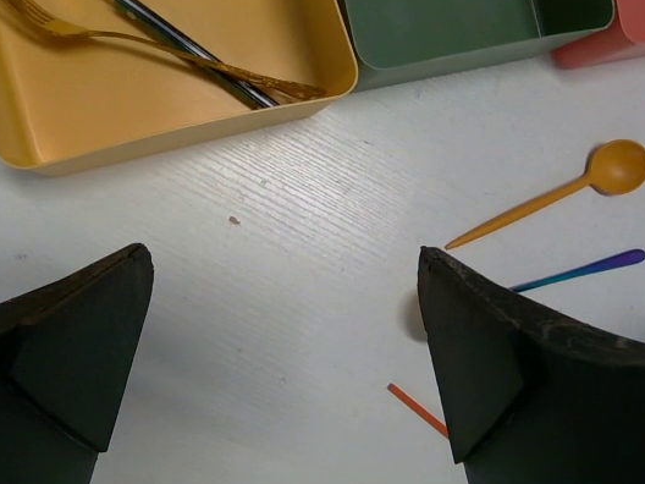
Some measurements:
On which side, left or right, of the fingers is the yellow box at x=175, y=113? Left.
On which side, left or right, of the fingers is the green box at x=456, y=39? Right.
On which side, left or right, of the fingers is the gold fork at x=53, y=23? Left.
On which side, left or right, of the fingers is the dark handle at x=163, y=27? Left.
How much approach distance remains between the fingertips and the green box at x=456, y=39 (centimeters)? 22.3 cm.
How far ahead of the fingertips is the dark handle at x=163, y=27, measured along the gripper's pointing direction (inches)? 6.8 in.
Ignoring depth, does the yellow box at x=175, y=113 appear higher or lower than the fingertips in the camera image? Higher.
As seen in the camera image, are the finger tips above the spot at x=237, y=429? Yes.
